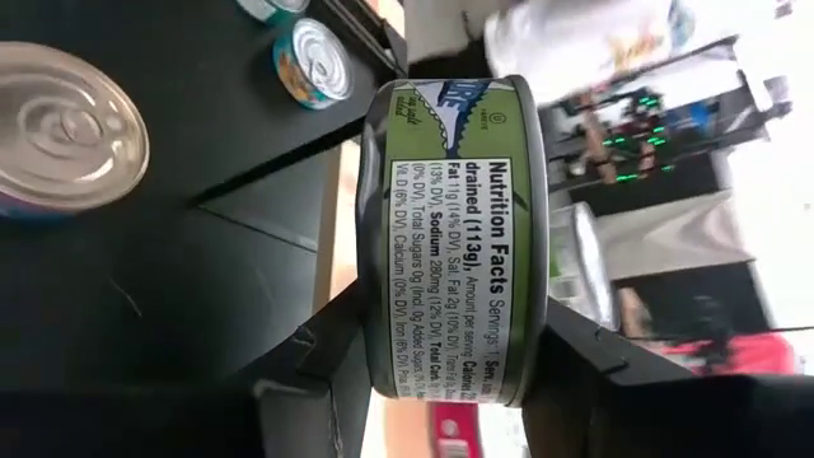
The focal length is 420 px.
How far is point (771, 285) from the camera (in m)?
3.328
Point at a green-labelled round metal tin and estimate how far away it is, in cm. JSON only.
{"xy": [455, 235], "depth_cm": 7.3}
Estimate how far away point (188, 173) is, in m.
0.311
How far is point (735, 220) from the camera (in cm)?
353.4
